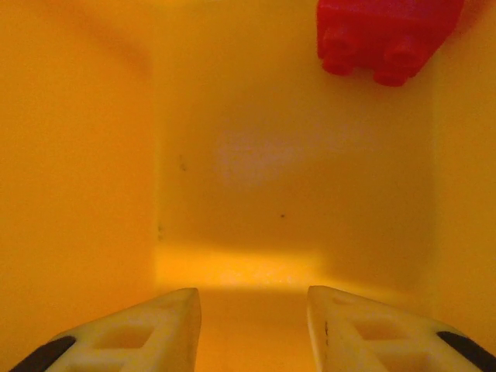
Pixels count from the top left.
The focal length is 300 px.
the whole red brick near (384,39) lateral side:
Right
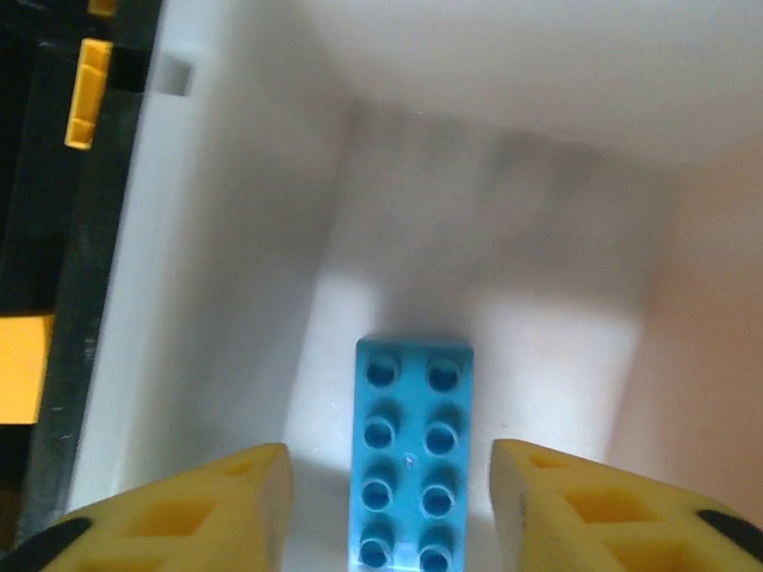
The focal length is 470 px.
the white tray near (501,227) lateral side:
Right
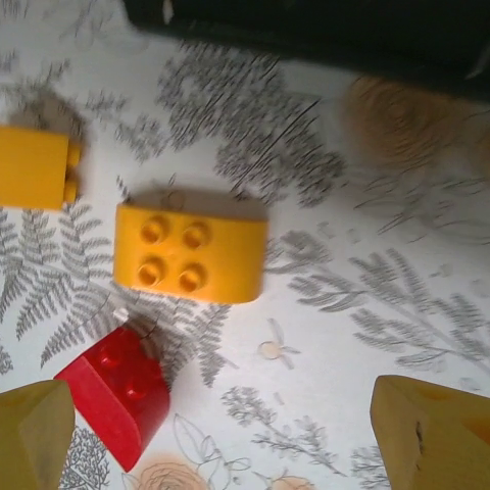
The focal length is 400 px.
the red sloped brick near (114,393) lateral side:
Left
